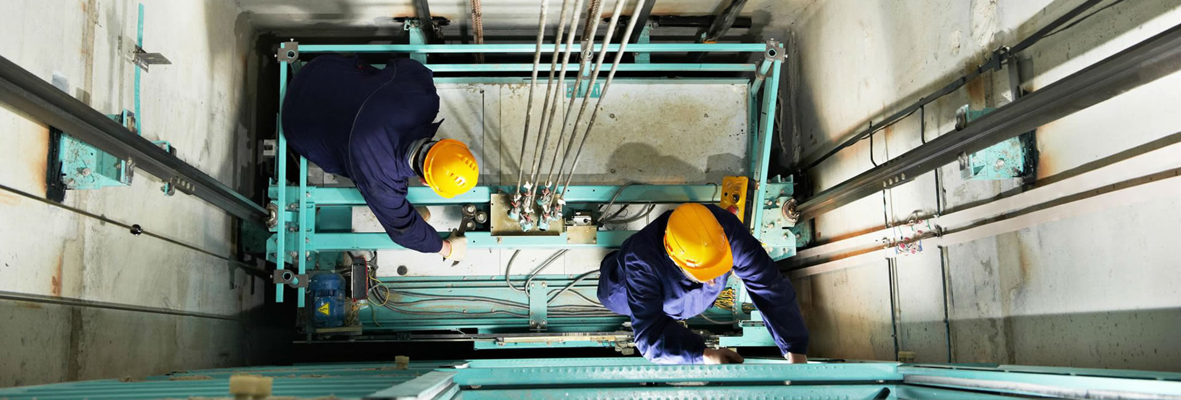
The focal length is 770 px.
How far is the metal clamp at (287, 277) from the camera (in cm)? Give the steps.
Opposite edges: (272, 274), (307, 283)
Physical size ≈ 17.3 cm
Size in the image = √((307 - 272)² + (283 - 274)²) = 36 px
Distance from the camera = focal length × physical size / size in the image = 770 × 17.3 / 36 = 370.0 cm
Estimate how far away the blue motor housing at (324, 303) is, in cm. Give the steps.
Opposite edges: (326, 272), (326, 328)
Physical size ≈ 28.9 cm
Size in the image = 328 - 272 = 56 px
Distance from the camera = focal length × physical size / size in the image = 770 × 28.9 / 56 = 397.4 cm
